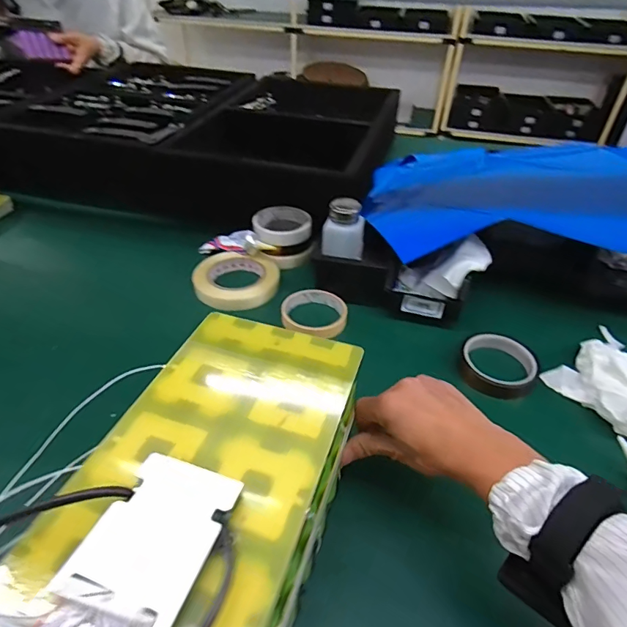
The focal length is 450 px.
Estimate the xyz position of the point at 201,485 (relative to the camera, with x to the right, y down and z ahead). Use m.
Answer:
(-0.064, 0.099, 0.256)

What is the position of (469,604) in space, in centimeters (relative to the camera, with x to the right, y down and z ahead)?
(12.7, 23.8, 36.6)

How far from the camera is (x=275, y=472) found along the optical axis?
0.274 m

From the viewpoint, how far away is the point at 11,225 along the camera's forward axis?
785mm

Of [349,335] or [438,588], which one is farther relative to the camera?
[349,335]

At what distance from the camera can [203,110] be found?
0.967m

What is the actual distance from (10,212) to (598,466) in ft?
3.159

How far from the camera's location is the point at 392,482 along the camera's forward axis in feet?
1.442

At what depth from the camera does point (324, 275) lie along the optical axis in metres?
0.616

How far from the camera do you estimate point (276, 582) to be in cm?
22.6

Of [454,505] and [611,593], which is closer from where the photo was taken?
[611,593]

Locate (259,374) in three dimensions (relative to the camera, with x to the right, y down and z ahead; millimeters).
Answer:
(-41, 46, 338)

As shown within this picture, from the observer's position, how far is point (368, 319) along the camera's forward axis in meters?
0.603

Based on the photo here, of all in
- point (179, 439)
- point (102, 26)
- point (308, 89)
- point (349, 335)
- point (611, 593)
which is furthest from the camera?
point (102, 26)

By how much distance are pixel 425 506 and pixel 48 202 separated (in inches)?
33.13

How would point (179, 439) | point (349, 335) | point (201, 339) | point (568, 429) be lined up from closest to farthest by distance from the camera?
point (179, 439)
point (201, 339)
point (568, 429)
point (349, 335)

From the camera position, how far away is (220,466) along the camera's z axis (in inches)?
10.88

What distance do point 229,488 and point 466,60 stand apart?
2.852 meters

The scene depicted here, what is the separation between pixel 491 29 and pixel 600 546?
2.818 m

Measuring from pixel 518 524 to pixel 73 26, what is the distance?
1.627 metres

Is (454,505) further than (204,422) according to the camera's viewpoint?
Yes

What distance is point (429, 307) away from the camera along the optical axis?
0.584m

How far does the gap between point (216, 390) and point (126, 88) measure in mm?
1061
